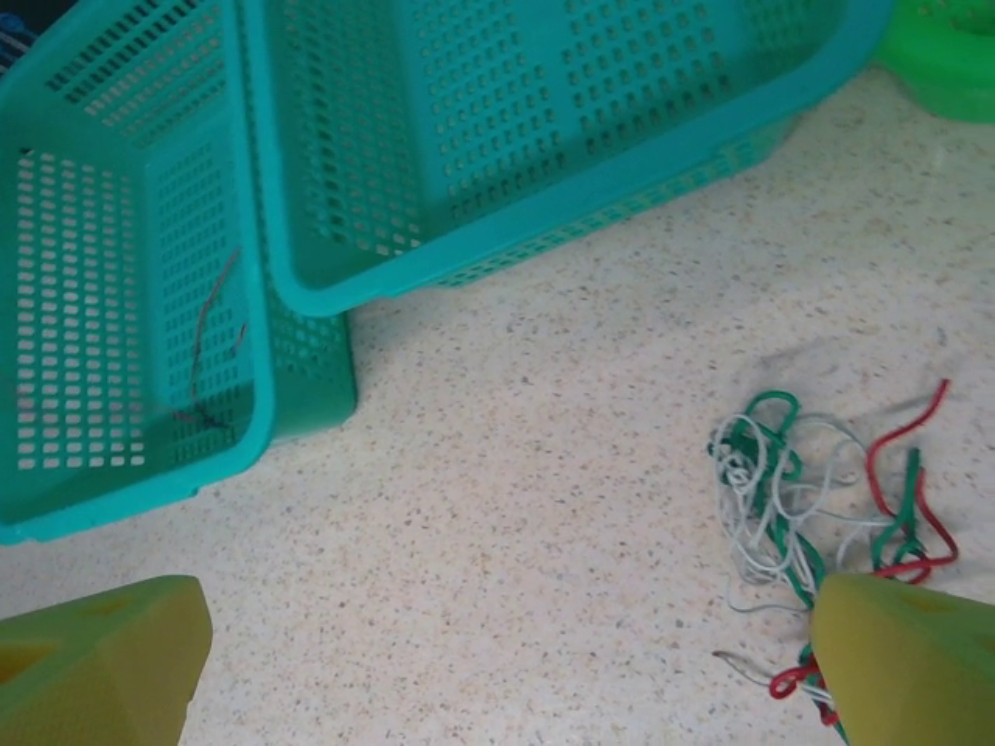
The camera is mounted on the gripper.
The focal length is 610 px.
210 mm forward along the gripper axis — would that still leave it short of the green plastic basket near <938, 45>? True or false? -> False.
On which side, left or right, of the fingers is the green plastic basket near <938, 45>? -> Right.
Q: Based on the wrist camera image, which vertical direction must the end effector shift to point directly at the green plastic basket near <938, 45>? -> Up.
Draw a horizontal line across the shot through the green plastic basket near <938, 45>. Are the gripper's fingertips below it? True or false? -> True.
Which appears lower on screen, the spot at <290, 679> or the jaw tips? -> The spot at <290, 679>.
